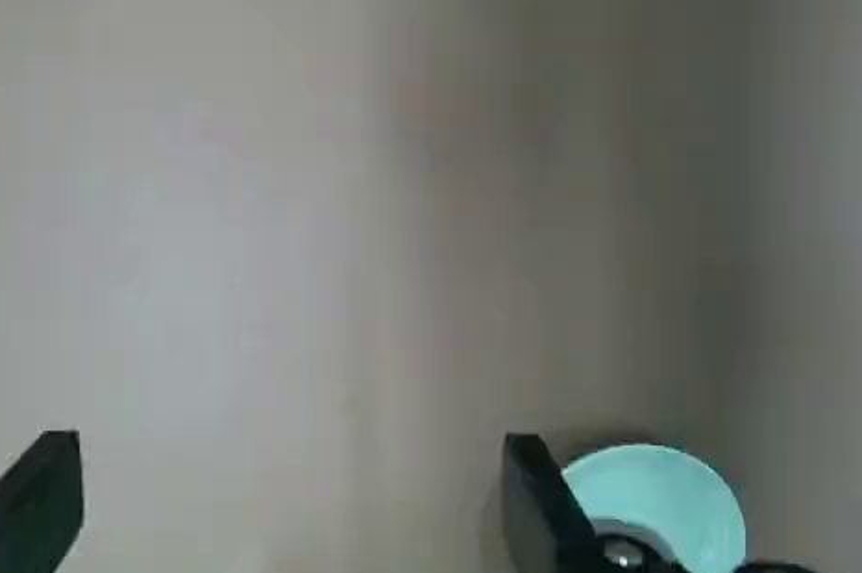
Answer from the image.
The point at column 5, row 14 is 0.0 centimeters above the table.
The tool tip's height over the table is 44.1 centimeters.
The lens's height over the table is 58.8 centimeters.
